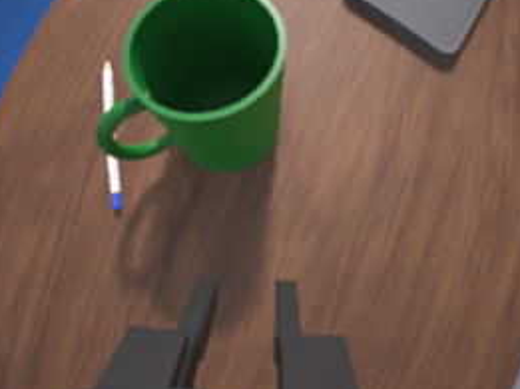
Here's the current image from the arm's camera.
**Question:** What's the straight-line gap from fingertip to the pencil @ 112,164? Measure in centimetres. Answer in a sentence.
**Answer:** The Euclidean distance from the gripper fingertips to the pencil @ 112,164 is 16.6 cm.

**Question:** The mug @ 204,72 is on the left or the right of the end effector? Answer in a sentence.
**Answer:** Measured against the claw, the mug @ 204,72 lies left.

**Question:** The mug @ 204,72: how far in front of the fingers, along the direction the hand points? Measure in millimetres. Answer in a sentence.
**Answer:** The remaining forward travel before the fingers are even with the mug @ 204,72 is 139 mm.

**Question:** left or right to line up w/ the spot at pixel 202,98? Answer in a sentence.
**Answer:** To center on the spot at pixel 202,98, the arm must translate left.

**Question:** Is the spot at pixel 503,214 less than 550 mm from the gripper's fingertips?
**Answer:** Yep

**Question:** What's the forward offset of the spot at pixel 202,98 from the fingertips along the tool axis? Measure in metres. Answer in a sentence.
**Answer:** The spot at pixel 202,98 lies ahead of the gripper tips, along the gripper axis, by 0.147 m.

